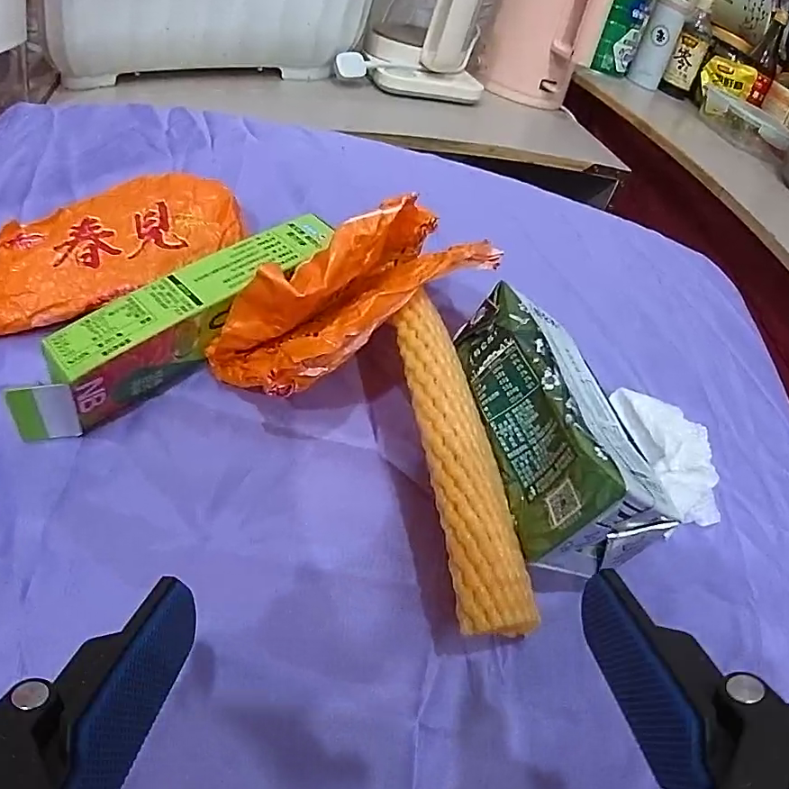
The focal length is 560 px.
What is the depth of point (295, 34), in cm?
50.1
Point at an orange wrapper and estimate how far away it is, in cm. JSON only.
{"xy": [290, 332], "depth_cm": 20.7}
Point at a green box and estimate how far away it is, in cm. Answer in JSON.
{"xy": [149, 336], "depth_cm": 19.6}
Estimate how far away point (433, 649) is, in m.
0.186
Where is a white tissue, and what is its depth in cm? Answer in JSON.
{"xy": [680, 454], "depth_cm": 25.3}
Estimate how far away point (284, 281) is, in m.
0.191
